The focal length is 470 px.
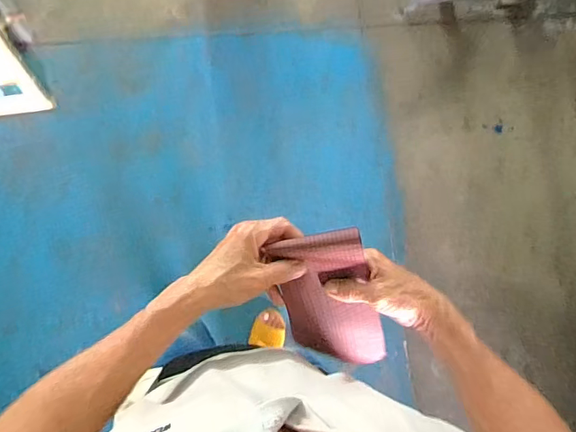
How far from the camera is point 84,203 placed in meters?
1.330

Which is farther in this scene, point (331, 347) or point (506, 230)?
point (506, 230)

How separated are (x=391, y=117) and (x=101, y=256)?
928 mm

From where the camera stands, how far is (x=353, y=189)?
1389 mm

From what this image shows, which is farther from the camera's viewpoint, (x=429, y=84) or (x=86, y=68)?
(x=429, y=84)

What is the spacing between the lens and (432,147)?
1.397m

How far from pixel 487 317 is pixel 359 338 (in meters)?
0.995

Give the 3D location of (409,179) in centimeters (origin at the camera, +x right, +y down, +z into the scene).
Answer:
(36.7, -10.9, 140.3)

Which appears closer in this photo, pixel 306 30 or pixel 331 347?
pixel 331 347

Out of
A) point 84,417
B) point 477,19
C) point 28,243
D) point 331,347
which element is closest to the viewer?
point 84,417

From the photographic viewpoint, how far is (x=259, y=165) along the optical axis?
1366 millimetres

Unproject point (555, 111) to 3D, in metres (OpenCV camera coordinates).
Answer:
(0.847, -0.332, 1.454)

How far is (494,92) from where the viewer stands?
4.816ft

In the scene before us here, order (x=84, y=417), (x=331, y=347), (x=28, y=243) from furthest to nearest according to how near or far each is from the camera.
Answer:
(x=28, y=243) > (x=331, y=347) > (x=84, y=417)

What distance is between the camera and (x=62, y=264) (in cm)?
131.1

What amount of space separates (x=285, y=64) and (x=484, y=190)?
70.6cm

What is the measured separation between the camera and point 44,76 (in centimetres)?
128.1

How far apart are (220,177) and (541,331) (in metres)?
1.073

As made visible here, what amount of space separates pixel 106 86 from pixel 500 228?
1.224m

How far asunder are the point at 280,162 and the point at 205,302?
95.3cm

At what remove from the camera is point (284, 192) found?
1369mm

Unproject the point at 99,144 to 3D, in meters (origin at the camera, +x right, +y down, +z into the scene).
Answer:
(-0.532, -0.202, 1.327)

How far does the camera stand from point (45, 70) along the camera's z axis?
127.9 cm
